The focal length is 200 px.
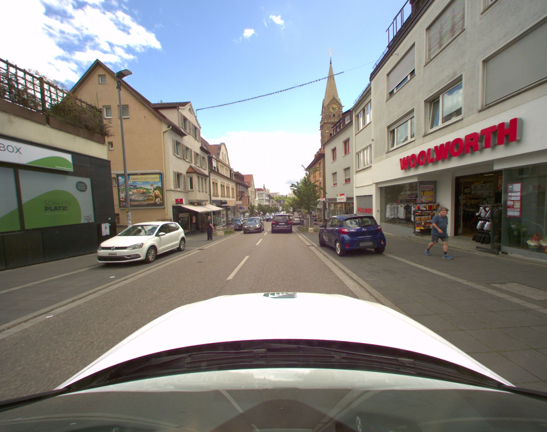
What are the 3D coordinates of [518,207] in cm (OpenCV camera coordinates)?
(726, -20, 617)

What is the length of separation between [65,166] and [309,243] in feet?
37.5

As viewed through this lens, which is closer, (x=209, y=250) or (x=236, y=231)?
(x=209, y=250)

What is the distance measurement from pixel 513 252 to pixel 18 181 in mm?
15799

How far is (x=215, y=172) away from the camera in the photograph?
28.8 meters

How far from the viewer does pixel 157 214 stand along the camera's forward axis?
1721 centimetres

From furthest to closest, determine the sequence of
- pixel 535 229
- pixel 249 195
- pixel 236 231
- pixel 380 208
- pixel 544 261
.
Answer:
1. pixel 249 195
2. pixel 236 231
3. pixel 380 208
4. pixel 535 229
5. pixel 544 261

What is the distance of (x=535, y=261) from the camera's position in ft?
17.0

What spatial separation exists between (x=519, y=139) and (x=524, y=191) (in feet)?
5.72

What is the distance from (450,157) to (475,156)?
0.96m

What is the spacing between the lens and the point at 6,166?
662 cm

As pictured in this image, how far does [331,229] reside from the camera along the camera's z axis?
8124mm

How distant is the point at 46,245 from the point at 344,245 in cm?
1102

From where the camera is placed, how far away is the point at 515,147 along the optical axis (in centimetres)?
547

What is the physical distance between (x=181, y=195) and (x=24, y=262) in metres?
12.4

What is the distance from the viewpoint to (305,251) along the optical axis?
8.72 meters

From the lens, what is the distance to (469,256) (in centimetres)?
606

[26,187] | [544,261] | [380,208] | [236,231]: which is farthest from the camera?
[236,231]

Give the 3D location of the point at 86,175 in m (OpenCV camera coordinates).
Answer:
(-8.80, -1.80, 9.45)

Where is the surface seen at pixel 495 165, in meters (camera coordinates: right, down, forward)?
(6.57, -1.46, 6.15)

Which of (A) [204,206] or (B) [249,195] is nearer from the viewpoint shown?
(A) [204,206]

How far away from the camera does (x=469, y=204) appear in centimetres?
1069

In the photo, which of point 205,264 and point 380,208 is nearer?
point 205,264
